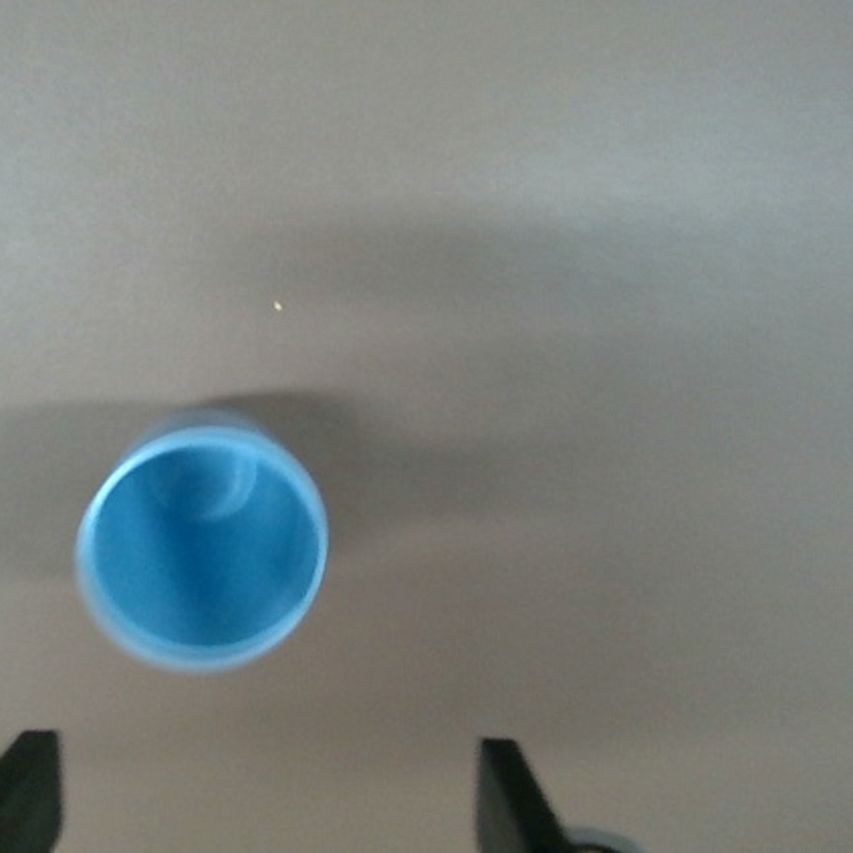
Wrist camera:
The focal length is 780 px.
The cup: nearer than 9 centimeters to the end effector's fingertips?
no

